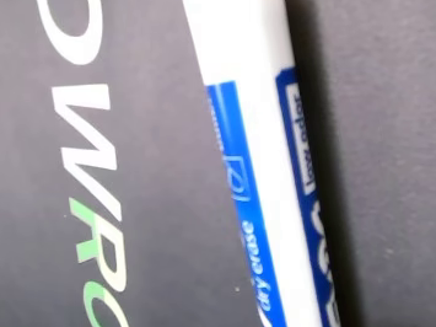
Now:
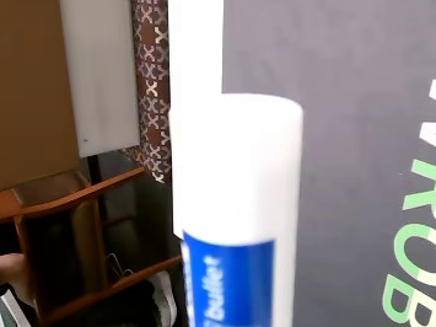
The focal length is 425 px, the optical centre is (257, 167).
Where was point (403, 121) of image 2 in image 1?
[46, 142]
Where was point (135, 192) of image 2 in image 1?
hidden
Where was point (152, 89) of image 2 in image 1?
out of view
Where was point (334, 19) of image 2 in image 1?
out of view
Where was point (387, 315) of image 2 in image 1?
out of view
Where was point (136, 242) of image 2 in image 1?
hidden
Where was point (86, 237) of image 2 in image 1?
out of view
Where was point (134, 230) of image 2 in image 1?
hidden
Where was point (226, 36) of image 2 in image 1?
out of view
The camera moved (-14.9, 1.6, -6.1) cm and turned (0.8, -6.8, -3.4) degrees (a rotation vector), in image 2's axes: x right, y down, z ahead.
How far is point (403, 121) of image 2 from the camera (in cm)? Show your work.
Match in image 1: (46, 142)
Lens distortion: small
Without the rotation = (46, 142) rotated by (-0.8, 6.8, 3.4) degrees = (107, 139)
Parallax in x = 107 - 403 = -296 px
Pixels from centre = 107 - 257 = -150 px
Depth = (focal length · move right - pixels from centre · move ahead) / parallax = (425 · (-14.9) - (-150) · (-6.1)) / (-296) = (-6332.5 - 915) / (-296) = -7247.5 / (-296) = 24.5 cm
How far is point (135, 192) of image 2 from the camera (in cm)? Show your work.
Match in image 1: hidden, so can't triangulate
Estimated depth ≈ 188.1 cm
